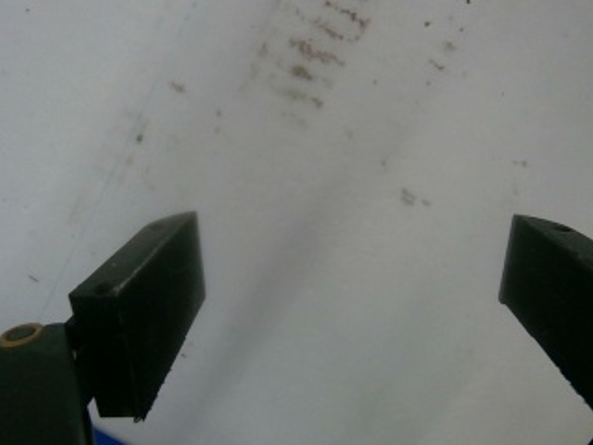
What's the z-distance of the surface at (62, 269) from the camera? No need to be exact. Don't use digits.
twenty-one centimetres
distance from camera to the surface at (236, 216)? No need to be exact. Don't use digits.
twenty-one centimetres
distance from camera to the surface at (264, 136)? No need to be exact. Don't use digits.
twenty centimetres
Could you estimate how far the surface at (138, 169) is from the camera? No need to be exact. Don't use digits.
twenty centimetres
